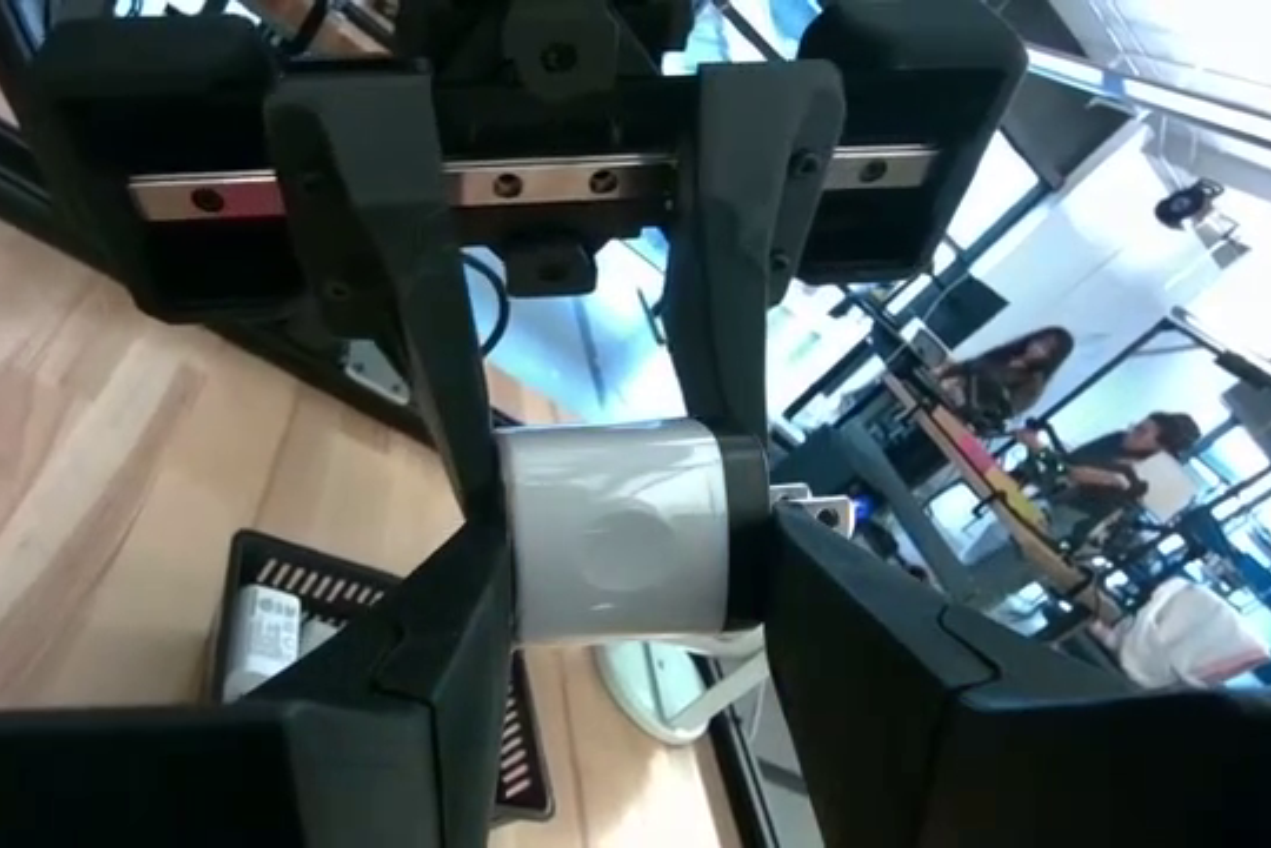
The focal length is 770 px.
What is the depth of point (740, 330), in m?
0.128
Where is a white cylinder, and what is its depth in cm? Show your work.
Location: (615, 486)
Edges: (610, 426), (623, 638)
Apparent size = √((623 − 610)² + (638 − 426)²) = 212 px
Actual size ≈ 2.8 cm
Depth = focal length × actual size ÷ apparent size = 770 × 2.8 ÷ 212 = 10.2 cm
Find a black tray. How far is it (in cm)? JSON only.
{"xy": [337, 587], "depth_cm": 36.2}
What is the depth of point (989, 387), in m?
3.502
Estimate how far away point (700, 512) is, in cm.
10.1
